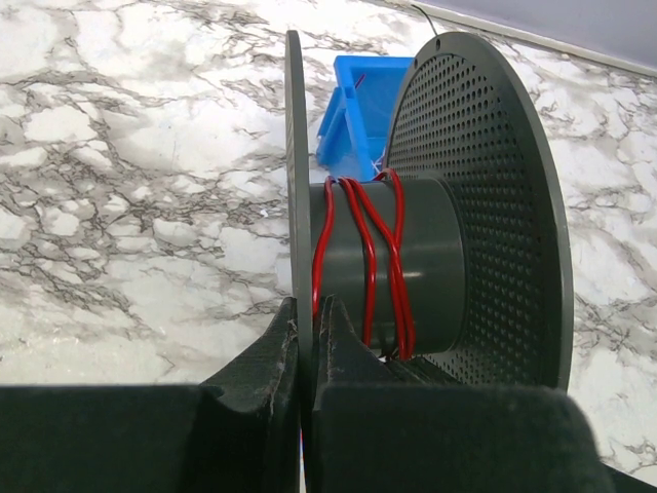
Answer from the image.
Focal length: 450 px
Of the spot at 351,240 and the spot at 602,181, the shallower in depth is the spot at 351,240.
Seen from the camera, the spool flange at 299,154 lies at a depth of 0.112 meters.
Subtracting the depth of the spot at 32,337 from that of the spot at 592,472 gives -0.322 meters.
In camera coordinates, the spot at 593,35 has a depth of 0.610 meters.
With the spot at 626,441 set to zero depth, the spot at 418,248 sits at -0.277 meters.
